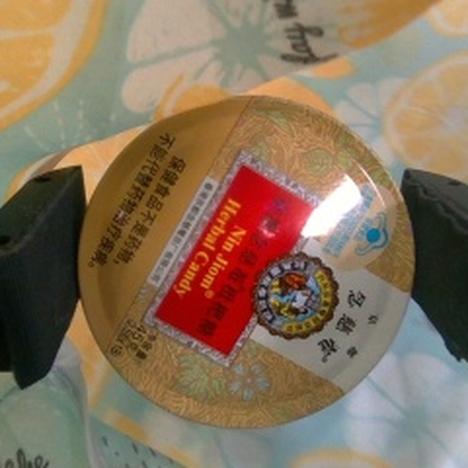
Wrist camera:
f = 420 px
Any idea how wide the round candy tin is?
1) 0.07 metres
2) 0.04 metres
1
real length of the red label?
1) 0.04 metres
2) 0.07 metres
1
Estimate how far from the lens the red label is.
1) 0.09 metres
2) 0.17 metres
1
